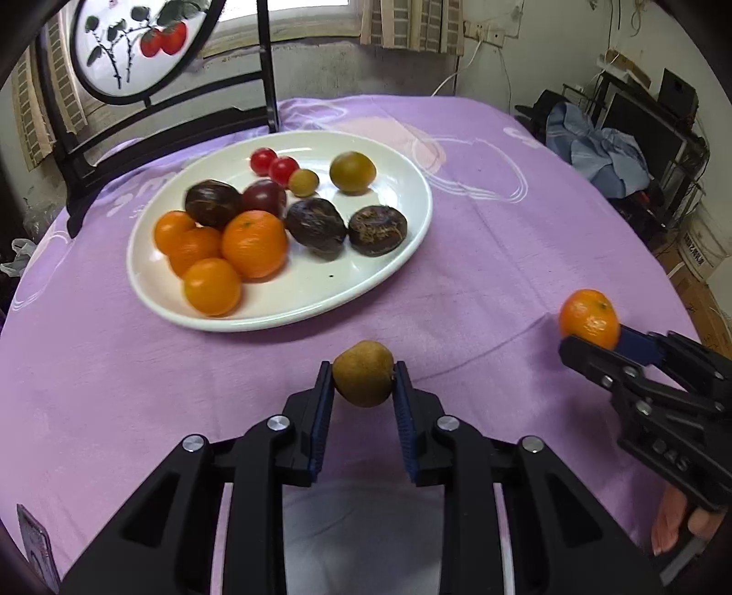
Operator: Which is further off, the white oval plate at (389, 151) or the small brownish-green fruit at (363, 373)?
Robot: the white oval plate
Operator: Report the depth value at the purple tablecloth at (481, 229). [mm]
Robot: around 226mm
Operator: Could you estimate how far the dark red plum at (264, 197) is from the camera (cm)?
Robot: around 19.1cm
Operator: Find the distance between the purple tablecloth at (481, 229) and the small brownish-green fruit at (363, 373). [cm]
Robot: around 18.1cm
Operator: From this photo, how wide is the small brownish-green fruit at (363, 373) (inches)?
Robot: around 1.0in
